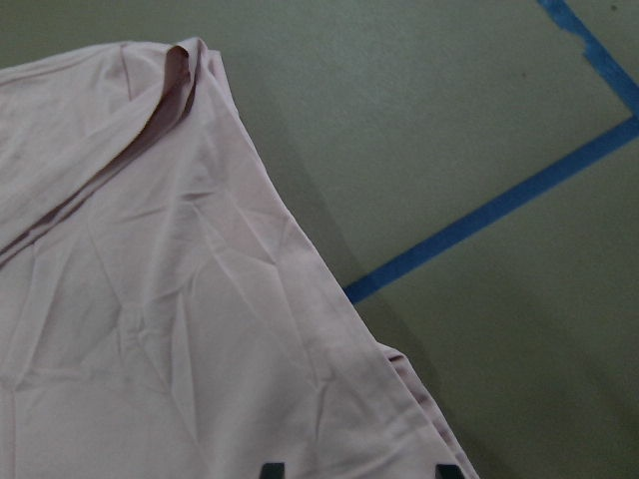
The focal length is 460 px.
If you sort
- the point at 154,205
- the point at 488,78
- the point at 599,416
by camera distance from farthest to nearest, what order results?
the point at 154,205, the point at 488,78, the point at 599,416

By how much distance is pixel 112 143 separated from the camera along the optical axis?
0.28m

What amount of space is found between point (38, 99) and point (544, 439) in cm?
34.7

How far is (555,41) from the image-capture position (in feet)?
0.77

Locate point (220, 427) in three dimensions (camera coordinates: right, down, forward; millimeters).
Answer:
(-51, 97, 235)

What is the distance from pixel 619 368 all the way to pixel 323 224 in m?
0.15

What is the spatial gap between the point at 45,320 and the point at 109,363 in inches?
1.99

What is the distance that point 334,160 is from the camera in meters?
0.25

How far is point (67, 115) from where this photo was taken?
0.29 m

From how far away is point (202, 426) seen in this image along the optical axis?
0.779 ft

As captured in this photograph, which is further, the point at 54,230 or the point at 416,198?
the point at 54,230

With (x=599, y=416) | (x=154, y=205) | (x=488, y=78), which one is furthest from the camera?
(x=154, y=205)

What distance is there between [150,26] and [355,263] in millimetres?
200

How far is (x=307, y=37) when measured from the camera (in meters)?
0.27

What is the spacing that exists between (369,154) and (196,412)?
0.535ft

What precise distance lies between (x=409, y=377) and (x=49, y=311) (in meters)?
0.21

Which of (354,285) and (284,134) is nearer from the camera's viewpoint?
(354,285)

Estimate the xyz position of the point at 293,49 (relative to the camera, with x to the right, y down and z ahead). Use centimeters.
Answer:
(-1.6, -10.9, 26.7)

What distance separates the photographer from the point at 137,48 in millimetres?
283

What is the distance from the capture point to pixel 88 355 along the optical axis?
10.19 inches

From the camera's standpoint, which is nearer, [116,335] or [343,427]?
[343,427]

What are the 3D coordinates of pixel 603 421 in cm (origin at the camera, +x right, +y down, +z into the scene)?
(12.4, 8.0, 20.1)

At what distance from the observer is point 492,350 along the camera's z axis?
0.22m
